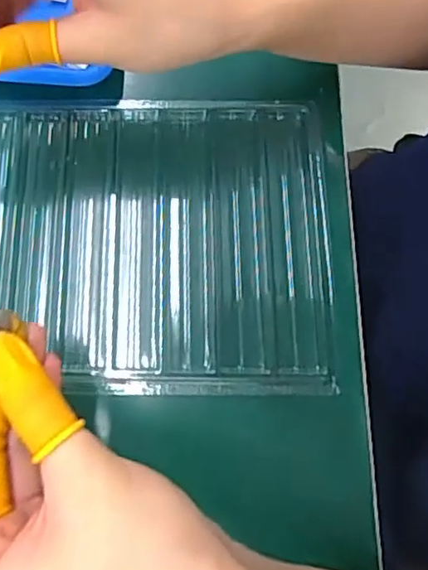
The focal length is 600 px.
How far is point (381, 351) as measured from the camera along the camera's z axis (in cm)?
32.2

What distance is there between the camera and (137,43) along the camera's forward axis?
0.232 metres

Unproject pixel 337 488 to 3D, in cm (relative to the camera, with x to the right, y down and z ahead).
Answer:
(5.9, 9.8, 33.4)

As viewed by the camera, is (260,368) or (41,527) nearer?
(41,527)

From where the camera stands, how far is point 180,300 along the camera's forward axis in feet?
1.125

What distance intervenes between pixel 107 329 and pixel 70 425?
0.127 m

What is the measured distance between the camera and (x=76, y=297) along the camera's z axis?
336 millimetres

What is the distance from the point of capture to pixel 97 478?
202 mm

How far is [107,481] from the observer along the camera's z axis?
0.202 m

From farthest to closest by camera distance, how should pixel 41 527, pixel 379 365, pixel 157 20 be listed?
pixel 379 365 > pixel 157 20 > pixel 41 527

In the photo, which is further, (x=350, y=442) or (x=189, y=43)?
(x=350, y=442)

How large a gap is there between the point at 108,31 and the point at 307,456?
9.29 inches

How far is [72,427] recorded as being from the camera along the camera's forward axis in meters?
0.208

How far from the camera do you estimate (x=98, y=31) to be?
0.742 feet

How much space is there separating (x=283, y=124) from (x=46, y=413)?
0.223 meters

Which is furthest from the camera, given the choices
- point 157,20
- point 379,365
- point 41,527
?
point 379,365

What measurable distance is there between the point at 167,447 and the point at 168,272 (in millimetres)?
92

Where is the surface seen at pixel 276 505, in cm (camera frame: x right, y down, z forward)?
(2.9, 10.8, 33.7)

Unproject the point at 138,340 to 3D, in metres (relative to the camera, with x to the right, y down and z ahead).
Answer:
(-0.042, 0.028, 0.334)

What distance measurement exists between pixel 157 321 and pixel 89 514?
149mm

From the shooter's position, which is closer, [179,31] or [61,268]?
[179,31]

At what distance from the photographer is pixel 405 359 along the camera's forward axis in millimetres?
300

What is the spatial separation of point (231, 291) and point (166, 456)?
0.093 metres
